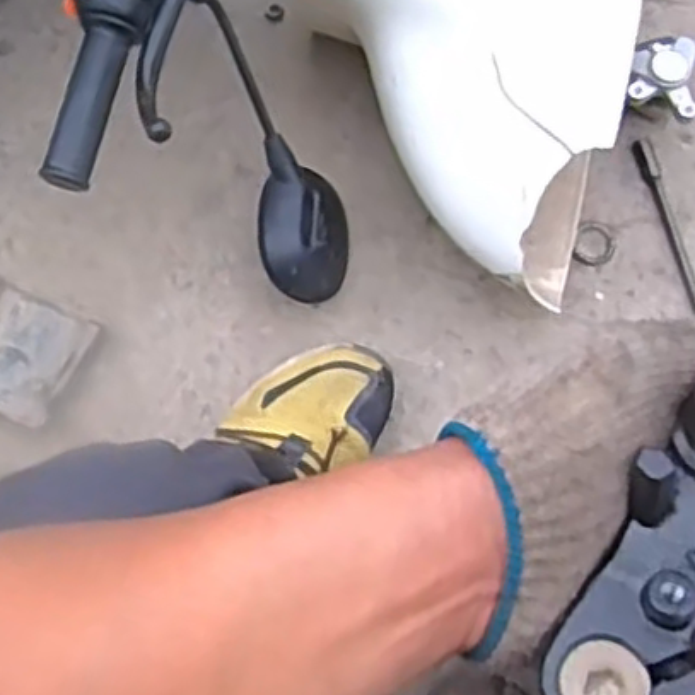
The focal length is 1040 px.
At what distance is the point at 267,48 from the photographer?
92.9cm

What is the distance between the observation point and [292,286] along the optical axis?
83.6cm

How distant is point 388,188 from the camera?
917mm

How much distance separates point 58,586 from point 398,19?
57.4 centimetres

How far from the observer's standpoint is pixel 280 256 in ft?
2.69

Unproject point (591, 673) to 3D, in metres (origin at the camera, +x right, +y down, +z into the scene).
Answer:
(0.070, 0.093, 0.306)

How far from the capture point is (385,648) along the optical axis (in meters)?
0.30

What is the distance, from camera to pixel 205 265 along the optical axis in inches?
35.35

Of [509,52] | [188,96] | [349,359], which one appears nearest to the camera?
[509,52]

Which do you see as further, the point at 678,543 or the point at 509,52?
the point at 509,52

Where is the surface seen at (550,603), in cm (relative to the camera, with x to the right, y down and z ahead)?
(5.9, 7.4, 30.9)

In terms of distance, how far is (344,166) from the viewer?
0.91 metres

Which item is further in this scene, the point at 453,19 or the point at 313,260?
the point at 313,260

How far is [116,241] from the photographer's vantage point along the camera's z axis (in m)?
0.90

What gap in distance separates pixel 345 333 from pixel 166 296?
0.524ft

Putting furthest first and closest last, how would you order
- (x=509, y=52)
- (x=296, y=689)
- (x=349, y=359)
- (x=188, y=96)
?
(x=188, y=96), (x=349, y=359), (x=509, y=52), (x=296, y=689)

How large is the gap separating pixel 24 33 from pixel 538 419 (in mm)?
773

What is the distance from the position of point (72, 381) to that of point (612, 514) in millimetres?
621

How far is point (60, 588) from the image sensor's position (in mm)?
281

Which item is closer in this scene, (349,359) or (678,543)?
(678,543)

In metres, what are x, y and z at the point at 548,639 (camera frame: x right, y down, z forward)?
(0.058, 0.084, 0.310)

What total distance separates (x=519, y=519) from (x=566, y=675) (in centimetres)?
4.5

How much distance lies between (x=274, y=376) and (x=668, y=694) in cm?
55.8
